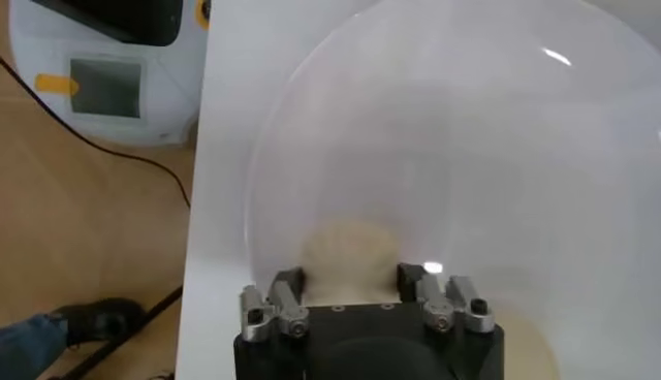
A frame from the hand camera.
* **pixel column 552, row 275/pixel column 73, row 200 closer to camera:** pixel column 552, row 275
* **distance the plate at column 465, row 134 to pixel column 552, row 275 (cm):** 12
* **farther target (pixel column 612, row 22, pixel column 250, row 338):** pixel column 612, row 22
